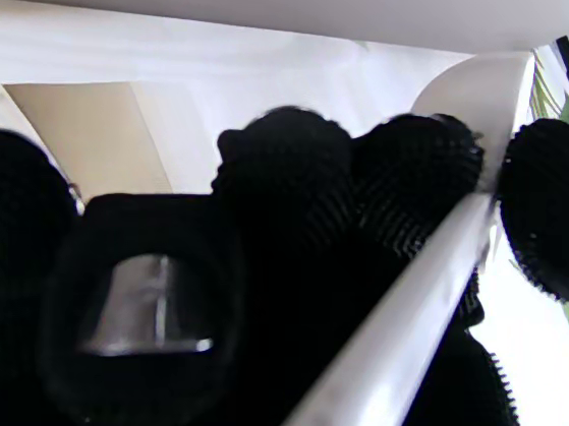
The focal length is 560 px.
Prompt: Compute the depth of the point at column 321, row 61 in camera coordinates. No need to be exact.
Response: 54 centimeters

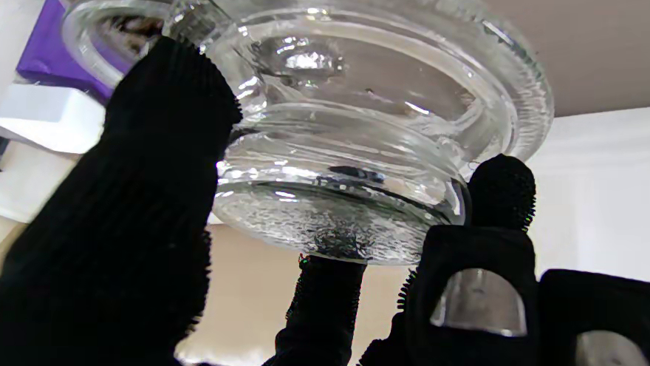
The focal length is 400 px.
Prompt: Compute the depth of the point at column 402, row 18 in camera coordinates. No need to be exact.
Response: 9 centimeters

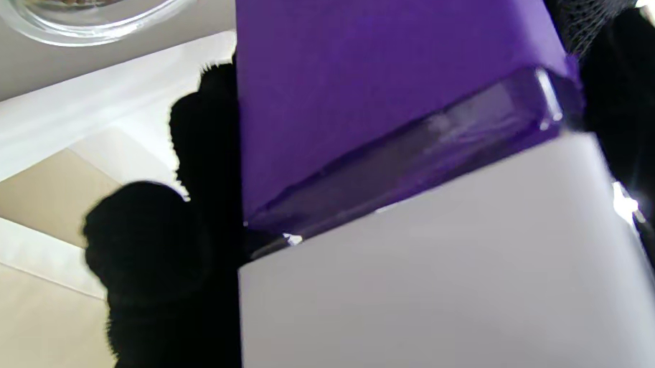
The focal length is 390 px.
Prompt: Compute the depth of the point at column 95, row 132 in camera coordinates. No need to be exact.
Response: 42 centimeters

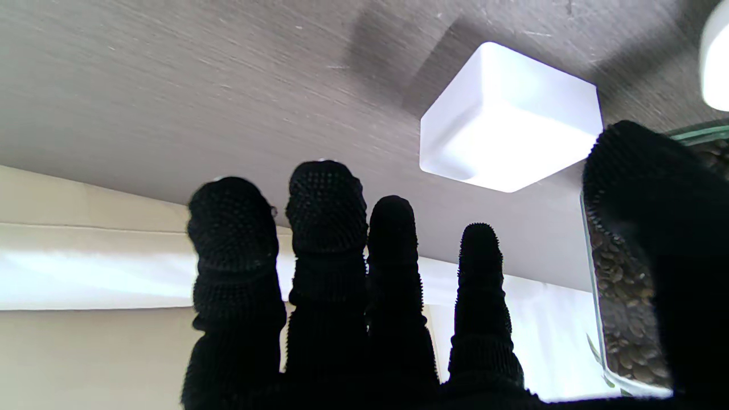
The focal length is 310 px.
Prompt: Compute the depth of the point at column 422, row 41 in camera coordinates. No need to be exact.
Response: 12 centimeters

